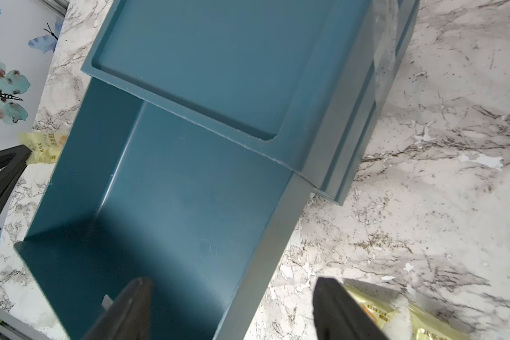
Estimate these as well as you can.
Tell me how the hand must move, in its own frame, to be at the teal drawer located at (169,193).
Left by 1.9 inches, down by 2.2 inches, forward by 5.1 inches.
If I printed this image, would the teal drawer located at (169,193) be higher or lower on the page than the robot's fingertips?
Higher.
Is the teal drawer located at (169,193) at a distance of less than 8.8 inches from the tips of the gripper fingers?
Yes.
